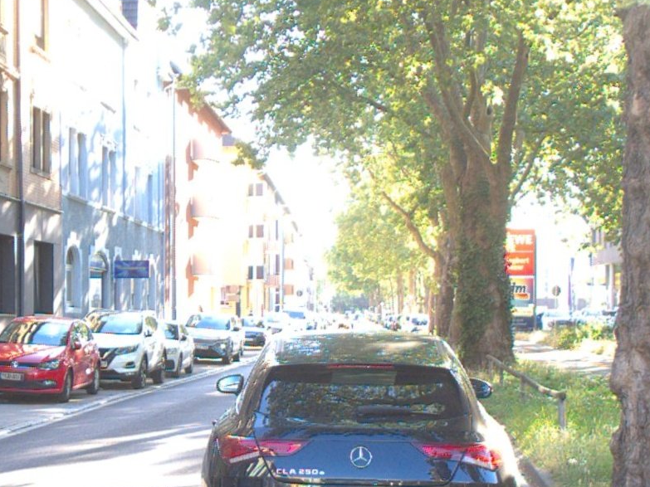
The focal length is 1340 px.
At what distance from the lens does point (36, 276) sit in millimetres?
38559

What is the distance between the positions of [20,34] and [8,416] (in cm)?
1800

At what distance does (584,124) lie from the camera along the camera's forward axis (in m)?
37.0

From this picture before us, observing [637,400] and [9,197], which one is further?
[9,197]

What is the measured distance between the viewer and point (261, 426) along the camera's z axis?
271 inches

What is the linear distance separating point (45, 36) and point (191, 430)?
23.4m

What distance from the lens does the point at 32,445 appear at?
15932mm

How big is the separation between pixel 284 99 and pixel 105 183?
32.7 ft

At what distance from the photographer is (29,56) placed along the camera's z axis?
120 ft

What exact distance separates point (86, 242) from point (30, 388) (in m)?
20.8

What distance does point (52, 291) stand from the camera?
38614 millimetres

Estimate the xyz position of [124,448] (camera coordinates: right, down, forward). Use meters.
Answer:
(-2.29, 2.25, 15.22)

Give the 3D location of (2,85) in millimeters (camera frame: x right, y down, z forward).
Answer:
(-8326, -3923, 34294)

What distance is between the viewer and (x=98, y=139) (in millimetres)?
45693

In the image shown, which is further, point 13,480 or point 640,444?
point 13,480

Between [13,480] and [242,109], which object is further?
[242,109]

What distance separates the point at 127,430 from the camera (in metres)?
17.5

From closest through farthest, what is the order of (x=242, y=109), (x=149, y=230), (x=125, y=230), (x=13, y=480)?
(x=13, y=480)
(x=242, y=109)
(x=125, y=230)
(x=149, y=230)

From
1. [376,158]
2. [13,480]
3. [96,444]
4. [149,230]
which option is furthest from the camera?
[376,158]

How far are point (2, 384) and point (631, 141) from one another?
16.3m

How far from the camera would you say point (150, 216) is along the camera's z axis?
56327mm

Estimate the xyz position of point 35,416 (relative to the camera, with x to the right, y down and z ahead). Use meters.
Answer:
(-4.45, 2.53, 20.24)

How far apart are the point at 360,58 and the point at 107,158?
12965 millimetres
